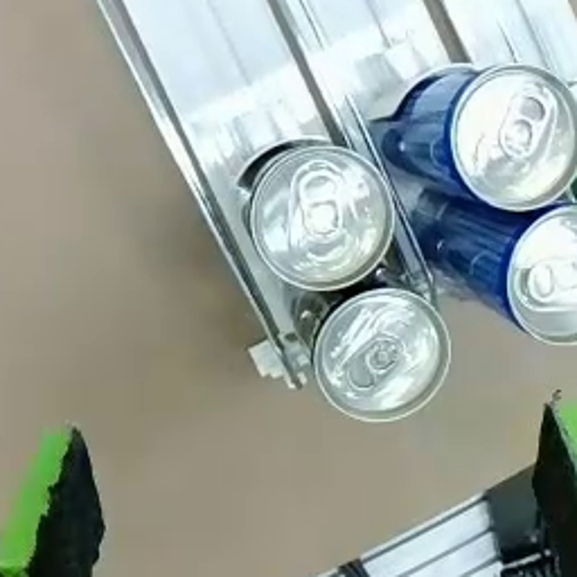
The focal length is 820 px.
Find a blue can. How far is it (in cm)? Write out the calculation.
Location: (553, 269)
Endpoints: (514, 324), (524, 212)
Apparent size = sqrt((524 - 514)^2 + (324 - 212)^2) = 112 px
True size: about 4.1 cm
Distance from the camera = focal length * true size / apparent size = 820 * 4.1 / 112 = 30.0 cm
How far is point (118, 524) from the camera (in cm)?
42.4
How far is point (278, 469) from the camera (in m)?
0.428
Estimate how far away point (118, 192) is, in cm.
40.4
